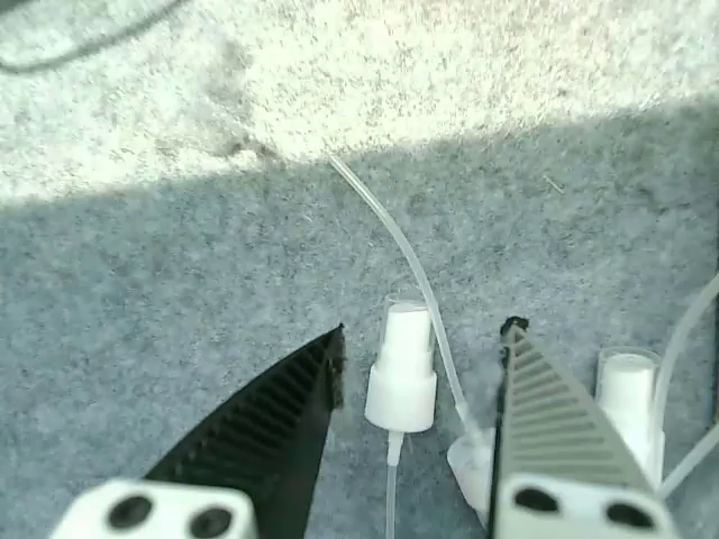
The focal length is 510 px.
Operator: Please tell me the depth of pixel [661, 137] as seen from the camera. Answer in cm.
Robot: approximately 14.9 cm
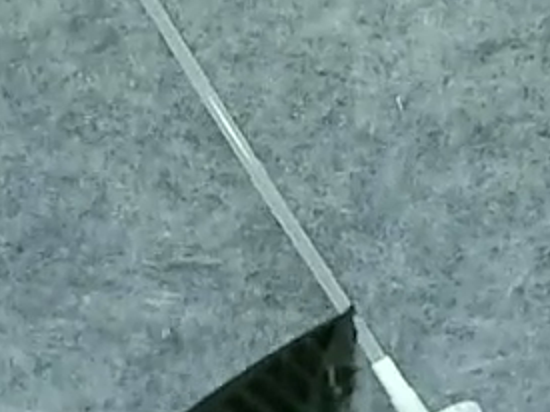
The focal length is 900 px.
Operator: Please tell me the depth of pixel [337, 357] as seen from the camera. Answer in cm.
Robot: approximately 12.5 cm
